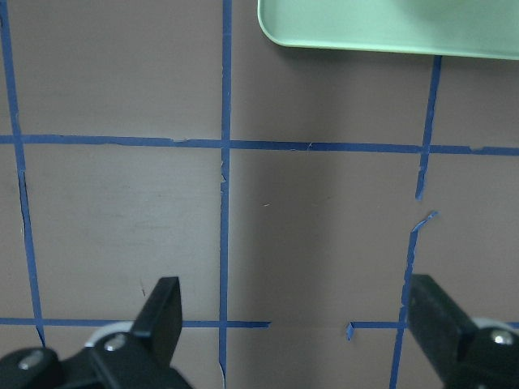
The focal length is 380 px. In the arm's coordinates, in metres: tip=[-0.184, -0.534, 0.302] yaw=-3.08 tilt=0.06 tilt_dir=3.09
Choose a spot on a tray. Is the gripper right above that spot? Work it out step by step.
Tray: pixel (446, 27)
Where the gripper would land: (267, 172)
Error right in the picture ≈ 0.201 m
Error up in the picture ≈ 0.160 m
Picture right, in the arm's axes = (cos(yaw), sin(yaw)) = (cos(-3.08), sin(-3.08)) = (-0.998, -0.062)
Picture up, in the arm's axes = (-sin(yaw), cos(yaw)) = (0.062, -0.998)
Move = error right · picture right + error up · picture up = 0.201 · (-0.998, -0.062) + 0.160 · (0.062, -0.998) = (-0.191, -0.172) m
New position = tip + move = (-0.184, -0.534) + (-0.191, -0.172) = (-0.375, -0.706) m
Length of the move = √((-0.191)² + (-0.172)²) = 0.257 m
Lined up (within 0.02 m)? 0.257 ≥ 0.02, so no
